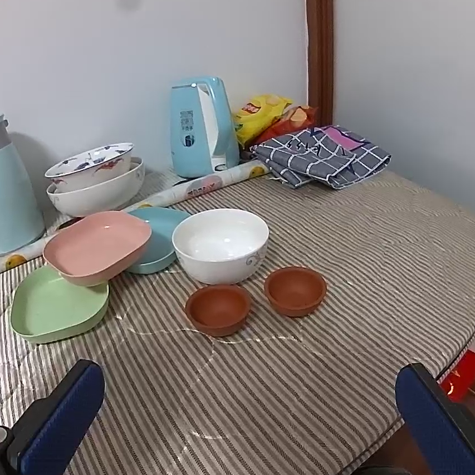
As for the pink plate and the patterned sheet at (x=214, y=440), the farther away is the pink plate.
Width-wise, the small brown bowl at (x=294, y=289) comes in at 7.0 centimeters.
